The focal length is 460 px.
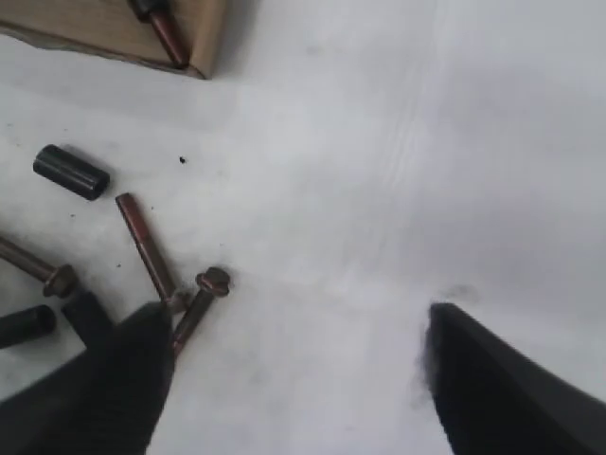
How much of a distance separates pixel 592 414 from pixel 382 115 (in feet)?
0.72

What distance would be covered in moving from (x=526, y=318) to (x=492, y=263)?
41mm

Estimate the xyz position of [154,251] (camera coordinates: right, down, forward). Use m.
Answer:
(-0.087, 0.026, 0.271)

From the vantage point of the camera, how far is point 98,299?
0.28 m

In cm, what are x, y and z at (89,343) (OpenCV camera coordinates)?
(-12.4, 7.9, 27.0)

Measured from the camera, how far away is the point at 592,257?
28.5cm

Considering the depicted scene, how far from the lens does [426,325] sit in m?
0.29

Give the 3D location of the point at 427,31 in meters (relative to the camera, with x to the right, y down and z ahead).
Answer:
(0.071, -0.101, 0.269)

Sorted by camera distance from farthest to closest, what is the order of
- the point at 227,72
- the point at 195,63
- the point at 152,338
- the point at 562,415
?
1. the point at 227,72
2. the point at 195,63
3. the point at 152,338
4. the point at 562,415

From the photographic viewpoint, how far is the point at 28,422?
0.07 metres

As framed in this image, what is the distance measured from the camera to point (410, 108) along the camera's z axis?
27.3 centimetres

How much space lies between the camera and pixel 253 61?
26.8 cm

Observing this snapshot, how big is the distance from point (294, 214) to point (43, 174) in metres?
0.14

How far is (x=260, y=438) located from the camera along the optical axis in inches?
11.64

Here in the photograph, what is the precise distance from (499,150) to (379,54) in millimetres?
91

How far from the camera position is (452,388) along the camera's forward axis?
104 millimetres

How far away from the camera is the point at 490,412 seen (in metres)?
0.09

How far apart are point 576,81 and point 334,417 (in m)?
0.25

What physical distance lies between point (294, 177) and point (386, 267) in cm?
7.8

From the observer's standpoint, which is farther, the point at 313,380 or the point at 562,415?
the point at 313,380

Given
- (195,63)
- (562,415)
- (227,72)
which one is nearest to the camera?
(562,415)

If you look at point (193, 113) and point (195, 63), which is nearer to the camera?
point (195, 63)
